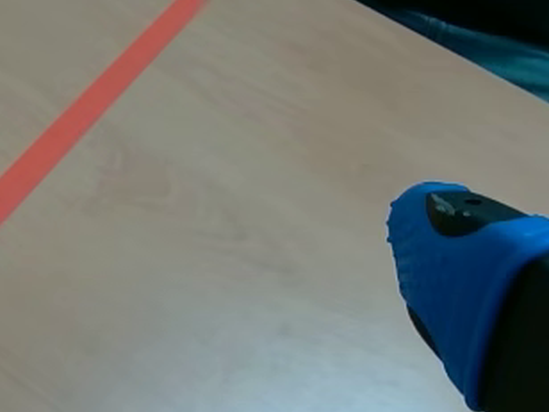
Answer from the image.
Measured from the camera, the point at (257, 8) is 56 cm away.
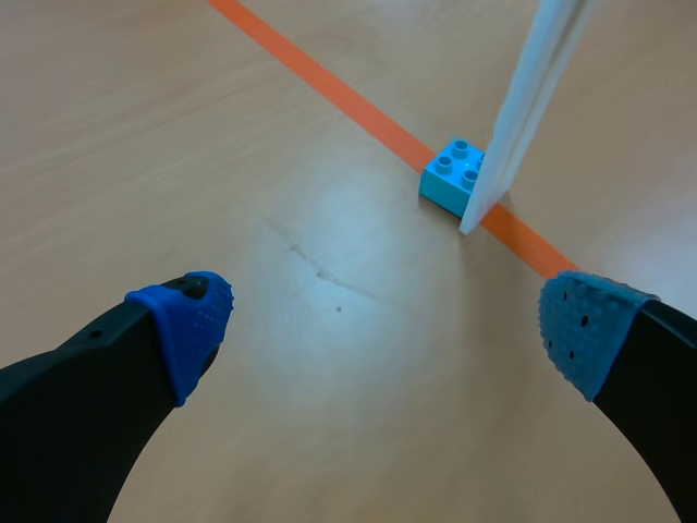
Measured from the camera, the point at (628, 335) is 9 cm away.
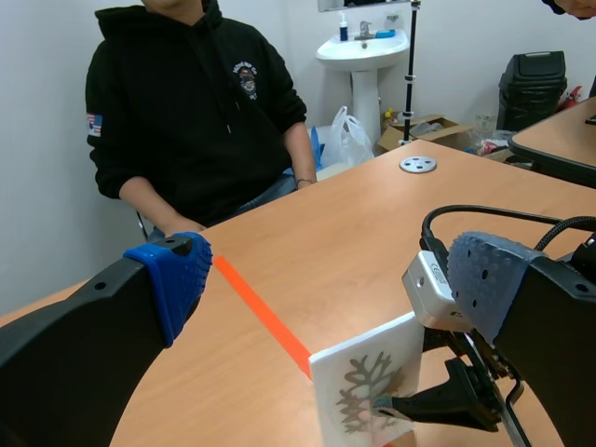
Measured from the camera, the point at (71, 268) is 97 cm away.
